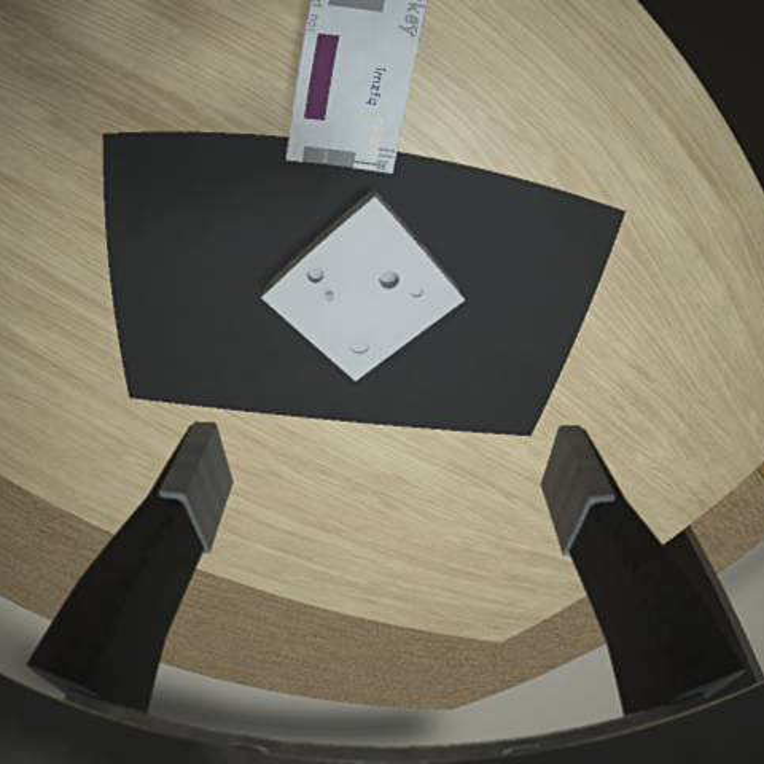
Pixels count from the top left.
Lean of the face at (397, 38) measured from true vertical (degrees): 90
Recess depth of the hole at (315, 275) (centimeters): 1
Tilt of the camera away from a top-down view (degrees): 36
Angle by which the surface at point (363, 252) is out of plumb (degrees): 90
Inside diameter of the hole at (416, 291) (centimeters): 1
